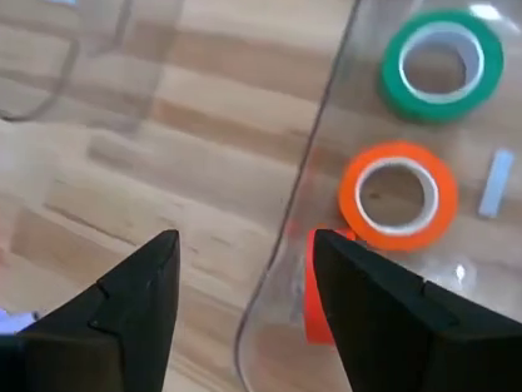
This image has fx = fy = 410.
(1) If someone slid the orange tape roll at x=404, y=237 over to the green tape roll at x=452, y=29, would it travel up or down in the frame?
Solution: up
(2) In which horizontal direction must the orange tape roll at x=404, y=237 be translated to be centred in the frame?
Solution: left
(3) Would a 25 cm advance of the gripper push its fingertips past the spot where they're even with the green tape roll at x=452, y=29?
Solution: yes
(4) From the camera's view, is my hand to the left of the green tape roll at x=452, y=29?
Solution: yes
